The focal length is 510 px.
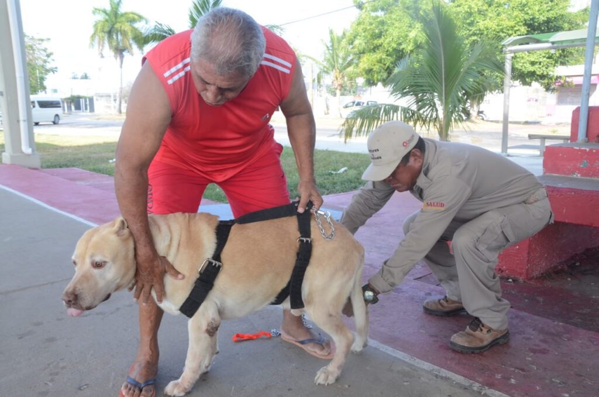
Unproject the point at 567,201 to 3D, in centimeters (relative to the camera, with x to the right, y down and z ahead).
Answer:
(223, 3, 420)

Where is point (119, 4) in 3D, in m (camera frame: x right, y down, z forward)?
(-15.19, -16.28, 42.59)

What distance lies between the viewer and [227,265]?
2.62 meters

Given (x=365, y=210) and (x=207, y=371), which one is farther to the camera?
(x=365, y=210)

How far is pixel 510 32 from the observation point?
26375 mm

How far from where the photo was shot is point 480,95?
844cm

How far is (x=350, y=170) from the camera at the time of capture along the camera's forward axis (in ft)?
35.4

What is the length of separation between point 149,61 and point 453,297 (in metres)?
2.64

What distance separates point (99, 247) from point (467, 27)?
2680 cm

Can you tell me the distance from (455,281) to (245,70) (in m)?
2.32

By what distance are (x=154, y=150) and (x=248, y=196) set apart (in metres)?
0.79

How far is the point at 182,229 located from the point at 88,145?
17.6 m

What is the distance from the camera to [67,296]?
7.49 ft

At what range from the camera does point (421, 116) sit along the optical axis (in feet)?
25.3

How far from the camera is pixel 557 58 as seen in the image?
2670 centimetres

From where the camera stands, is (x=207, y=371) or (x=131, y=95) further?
(x=207, y=371)

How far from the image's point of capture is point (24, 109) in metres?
11.8

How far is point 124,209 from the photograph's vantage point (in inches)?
95.2

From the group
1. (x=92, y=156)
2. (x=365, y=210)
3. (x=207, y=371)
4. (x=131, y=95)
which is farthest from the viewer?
(x=92, y=156)

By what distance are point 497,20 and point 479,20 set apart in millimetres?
859

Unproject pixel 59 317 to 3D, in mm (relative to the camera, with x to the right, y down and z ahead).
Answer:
(-1714, 852, 3619)

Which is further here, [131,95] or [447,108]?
[447,108]

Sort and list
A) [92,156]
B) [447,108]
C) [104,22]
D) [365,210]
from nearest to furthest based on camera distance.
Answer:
[365,210], [447,108], [92,156], [104,22]
